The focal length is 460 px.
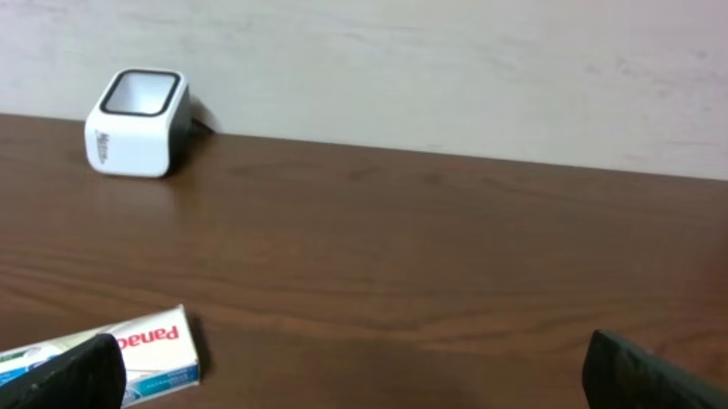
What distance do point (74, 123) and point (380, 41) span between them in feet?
1.333

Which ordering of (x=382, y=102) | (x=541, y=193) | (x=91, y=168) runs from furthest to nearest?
(x=382, y=102) > (x=541, y=193) > (x=91, y=168)

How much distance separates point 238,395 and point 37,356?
0.113 m

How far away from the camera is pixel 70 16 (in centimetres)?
52.9

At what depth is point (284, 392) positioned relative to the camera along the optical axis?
270 millimetres

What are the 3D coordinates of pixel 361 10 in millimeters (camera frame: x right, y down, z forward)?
(-3, -223, 524)

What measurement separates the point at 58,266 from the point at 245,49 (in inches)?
12.79

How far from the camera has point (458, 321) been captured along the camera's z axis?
1.113 feet

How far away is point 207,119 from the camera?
58.7cm

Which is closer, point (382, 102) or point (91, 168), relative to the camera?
point (91, 168)

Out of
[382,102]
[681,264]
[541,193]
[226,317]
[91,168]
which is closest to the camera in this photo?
[226,317]

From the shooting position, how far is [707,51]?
1.785 feet

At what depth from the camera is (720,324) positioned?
36.6 centimetres

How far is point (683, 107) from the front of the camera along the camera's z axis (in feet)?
1.887

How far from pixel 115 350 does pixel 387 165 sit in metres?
0.478

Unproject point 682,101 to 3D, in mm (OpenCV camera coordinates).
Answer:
(393, -127, 572)

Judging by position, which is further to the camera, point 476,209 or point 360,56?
point 360,56

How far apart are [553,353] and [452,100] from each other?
34.5 cm

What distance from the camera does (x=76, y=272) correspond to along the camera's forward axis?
341mm

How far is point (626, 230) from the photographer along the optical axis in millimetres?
481

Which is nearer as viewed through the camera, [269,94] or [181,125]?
[181,125]

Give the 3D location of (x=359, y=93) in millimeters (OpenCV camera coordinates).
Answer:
(-7, -139, 569)

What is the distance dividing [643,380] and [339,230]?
355 mm
